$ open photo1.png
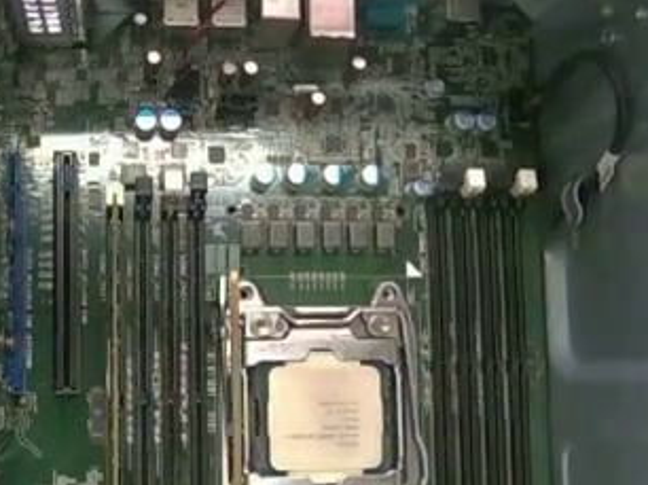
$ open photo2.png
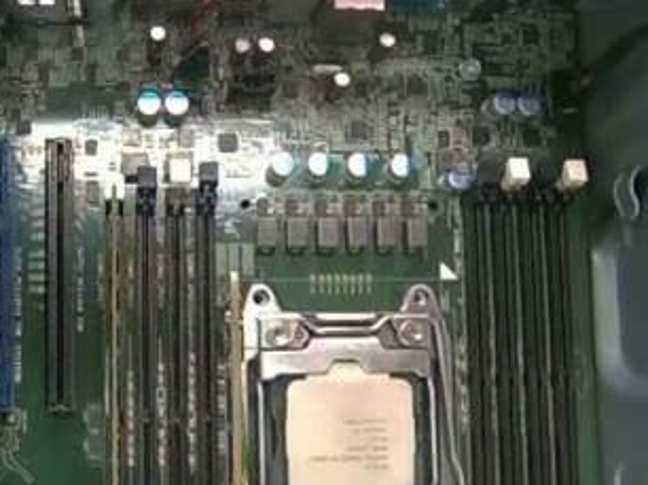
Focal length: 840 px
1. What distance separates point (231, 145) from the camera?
29.2 centimetres
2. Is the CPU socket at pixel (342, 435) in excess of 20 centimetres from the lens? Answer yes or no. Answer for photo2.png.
yes
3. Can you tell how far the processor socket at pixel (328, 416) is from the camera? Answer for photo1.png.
31.3 centimetres
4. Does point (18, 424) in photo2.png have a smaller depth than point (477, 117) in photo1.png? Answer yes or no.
yes
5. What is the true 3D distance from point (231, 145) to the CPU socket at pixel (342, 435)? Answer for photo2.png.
10.5 centimetres
